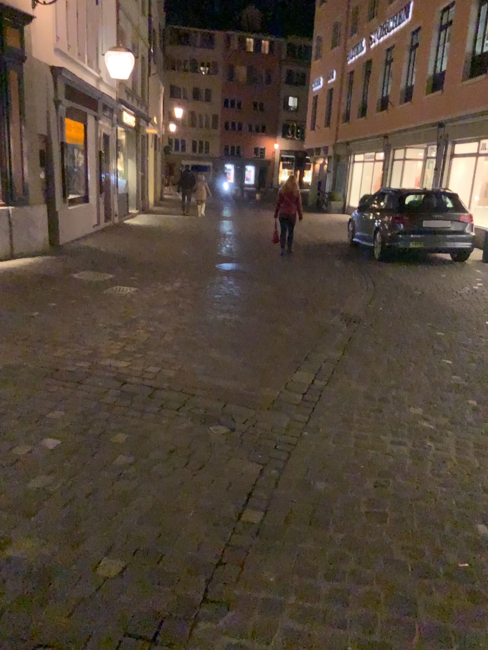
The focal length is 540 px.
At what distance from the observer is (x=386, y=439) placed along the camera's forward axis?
305cm

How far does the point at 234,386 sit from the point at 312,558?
5.84 ft

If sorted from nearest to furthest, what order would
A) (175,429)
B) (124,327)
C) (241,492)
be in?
1. (241,492)
2. (175,429)
3. (124,327)

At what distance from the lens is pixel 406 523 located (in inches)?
89.4

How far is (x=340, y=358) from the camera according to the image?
447 cm

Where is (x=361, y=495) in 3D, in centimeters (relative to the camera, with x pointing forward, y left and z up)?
(249, -54, -82)

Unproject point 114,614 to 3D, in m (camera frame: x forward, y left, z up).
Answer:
(1.75, 0.42, -0.96)

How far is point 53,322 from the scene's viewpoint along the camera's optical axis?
4.92 metres

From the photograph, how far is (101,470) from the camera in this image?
257 cm

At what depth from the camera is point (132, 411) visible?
10.6 feet

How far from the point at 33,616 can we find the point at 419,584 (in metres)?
1.31

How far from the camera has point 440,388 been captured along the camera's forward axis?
3879mm

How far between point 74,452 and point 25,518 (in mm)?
545

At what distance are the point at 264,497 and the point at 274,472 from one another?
0.78 feet

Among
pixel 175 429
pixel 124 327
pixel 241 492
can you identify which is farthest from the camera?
pixel 124 327

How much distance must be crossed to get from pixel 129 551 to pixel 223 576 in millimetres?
375

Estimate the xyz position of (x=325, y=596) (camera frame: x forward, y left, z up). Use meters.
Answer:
(1.87, -0.29, -0.97)

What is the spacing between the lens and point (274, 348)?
4633 millimetres

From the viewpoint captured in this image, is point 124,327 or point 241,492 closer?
point 241,492

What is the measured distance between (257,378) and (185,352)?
71 cm

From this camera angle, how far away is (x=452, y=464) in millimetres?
2758

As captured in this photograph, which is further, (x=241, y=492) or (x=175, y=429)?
(x=175, y=429)
